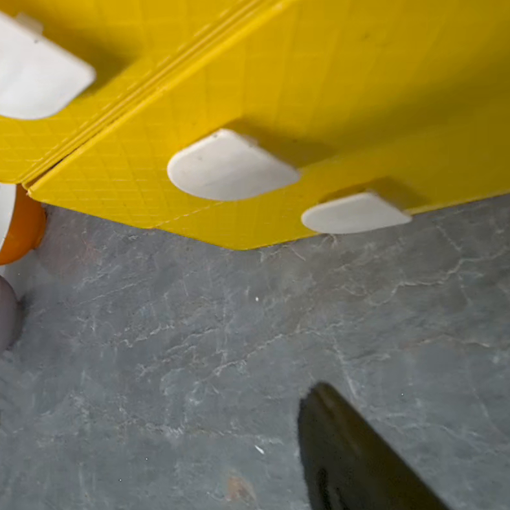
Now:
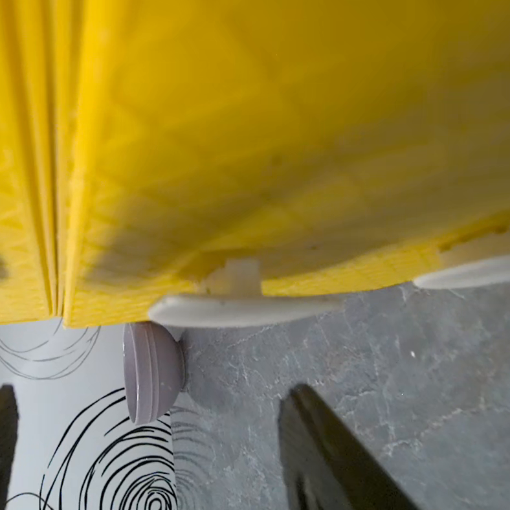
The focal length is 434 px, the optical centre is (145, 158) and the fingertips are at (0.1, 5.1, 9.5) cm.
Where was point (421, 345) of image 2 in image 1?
[265, 292]
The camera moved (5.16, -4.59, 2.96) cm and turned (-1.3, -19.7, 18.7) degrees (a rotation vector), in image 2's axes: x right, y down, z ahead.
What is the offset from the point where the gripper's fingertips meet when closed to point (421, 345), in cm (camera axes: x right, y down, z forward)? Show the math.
Match in image 1: (265, 292)
Lens distortion: small
Corrected for the turn = (265, 292) rotated by (1.3, 19.7, -18.7) degrees = (492, 225)
Disparity in y = 225 - 345 = -120 px
Pixels from centre = 225 - 158 = 67 px
Depth = (focal length * move down - pixels from centre * move ahead) / disparity = (434 * (-4.59) - 67 * 2.96) / (-120) = (-1992.06 - 198.32) / (-120) = -2190.38 / (-120) = 18.3 cm
Right of the camera ~ 11.7 cm
Down from the camera ~ 7.3 cm
From the fingertips = (right, down, depth) - fingertips = (11.7, 7.3, 18.3) - (0.1, 5.1, 9.5) = (11.6, 2.2, 8.8) cm
Between the fingers? no
